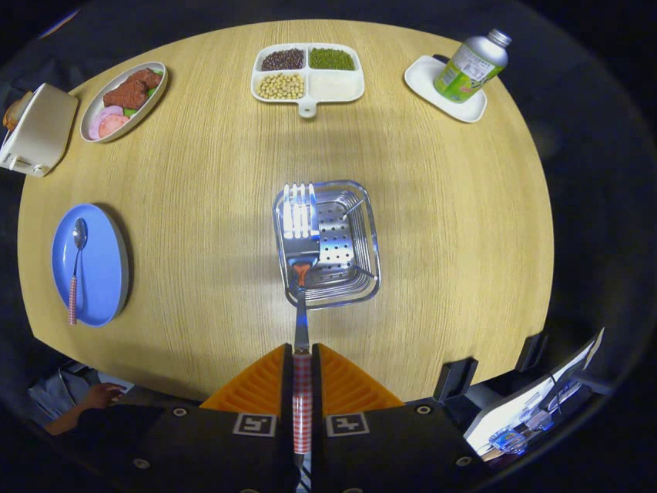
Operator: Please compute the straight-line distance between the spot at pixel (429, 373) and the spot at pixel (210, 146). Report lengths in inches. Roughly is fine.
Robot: Around 17 inches.
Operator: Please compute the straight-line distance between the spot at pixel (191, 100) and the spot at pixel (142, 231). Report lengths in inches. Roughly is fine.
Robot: Around 9 inches.
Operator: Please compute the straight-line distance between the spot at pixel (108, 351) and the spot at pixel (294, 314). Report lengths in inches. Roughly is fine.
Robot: Around 13 inches.
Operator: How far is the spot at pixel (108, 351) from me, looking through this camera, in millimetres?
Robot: Its depth is about 258 millimetres.
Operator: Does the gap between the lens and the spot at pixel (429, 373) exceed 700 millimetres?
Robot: No
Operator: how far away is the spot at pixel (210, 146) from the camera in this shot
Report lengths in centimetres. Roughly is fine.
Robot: Maybe 27 centimetres.
